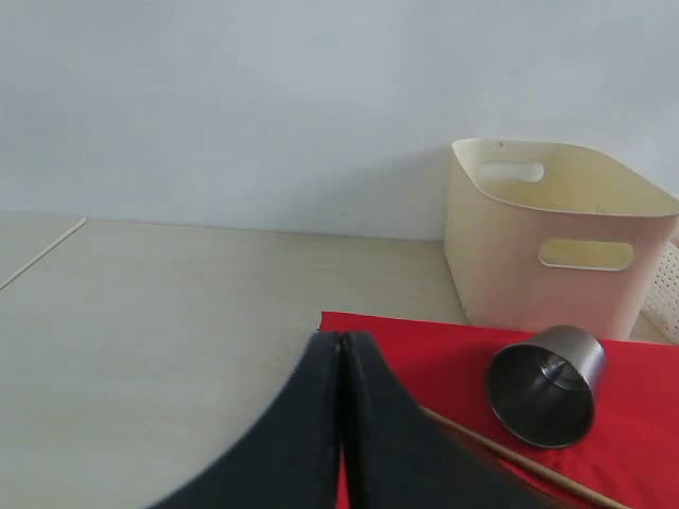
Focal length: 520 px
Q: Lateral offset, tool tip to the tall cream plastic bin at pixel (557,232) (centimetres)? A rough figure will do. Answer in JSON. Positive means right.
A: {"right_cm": 18}
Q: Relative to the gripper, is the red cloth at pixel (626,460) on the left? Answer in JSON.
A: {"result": false}
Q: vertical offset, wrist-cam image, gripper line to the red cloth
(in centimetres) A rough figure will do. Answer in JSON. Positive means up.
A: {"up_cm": -20}
